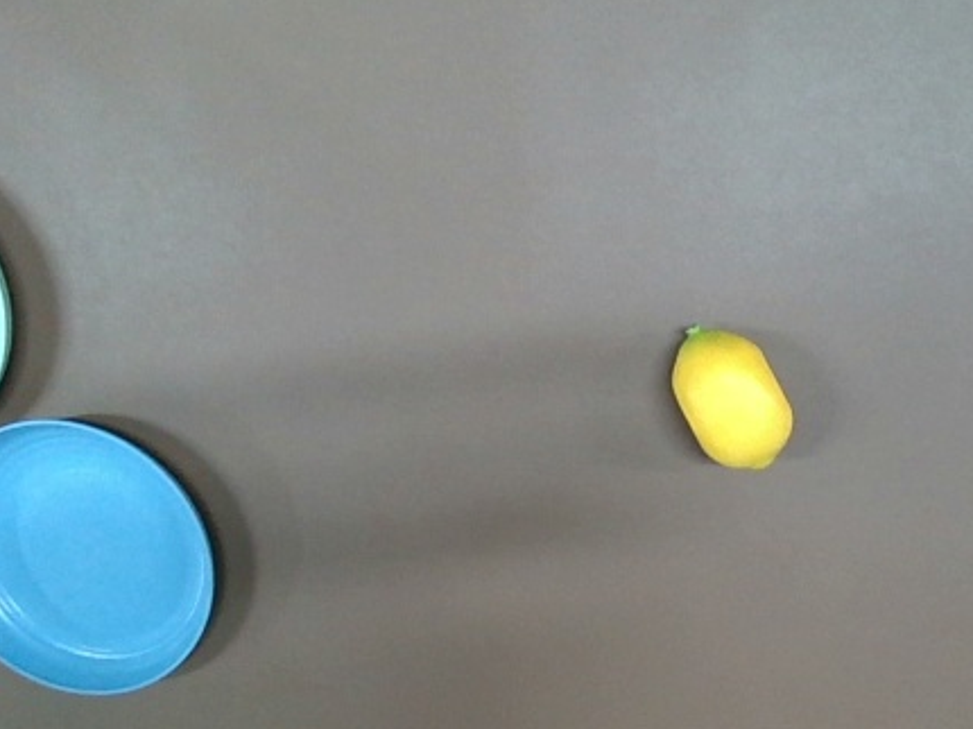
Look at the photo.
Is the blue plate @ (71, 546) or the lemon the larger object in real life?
the blue plate

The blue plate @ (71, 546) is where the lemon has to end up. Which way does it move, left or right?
left

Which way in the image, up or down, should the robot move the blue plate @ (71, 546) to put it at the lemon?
up

